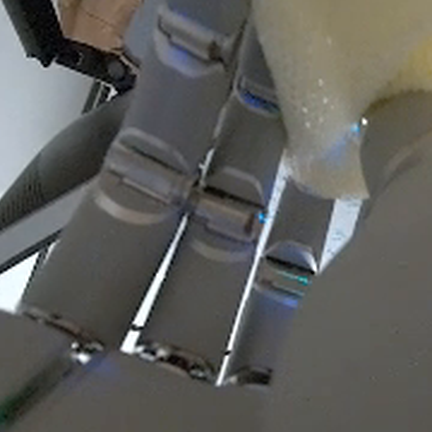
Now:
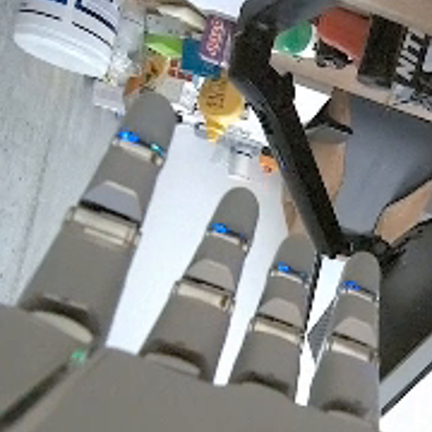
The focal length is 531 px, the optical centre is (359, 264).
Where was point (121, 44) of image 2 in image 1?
out of view
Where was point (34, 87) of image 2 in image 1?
out of view
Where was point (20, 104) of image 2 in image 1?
out of view
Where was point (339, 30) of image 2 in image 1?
out of view
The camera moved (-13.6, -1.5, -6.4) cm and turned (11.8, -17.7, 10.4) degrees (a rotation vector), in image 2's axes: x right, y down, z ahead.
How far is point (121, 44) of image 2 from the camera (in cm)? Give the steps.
Same point in image 1: out of view, so can't triangulate
Estimated depth ≈ 95.8 cm
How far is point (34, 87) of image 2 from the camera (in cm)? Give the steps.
Same point in image 1: out of view, so can't triangulate
Estimated depth ≈ 110.2 cm
